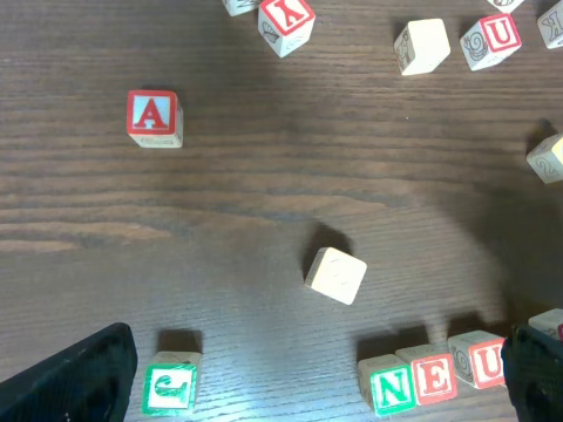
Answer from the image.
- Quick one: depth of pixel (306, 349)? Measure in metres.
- ~0.275 m
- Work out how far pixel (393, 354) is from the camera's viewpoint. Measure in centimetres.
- ~28.0 cm
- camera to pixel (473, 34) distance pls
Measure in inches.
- ~11.7 in
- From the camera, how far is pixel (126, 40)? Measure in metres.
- ~0.290 m
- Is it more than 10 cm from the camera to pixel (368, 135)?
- yes
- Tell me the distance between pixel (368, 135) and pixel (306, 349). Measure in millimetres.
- ~170 mm
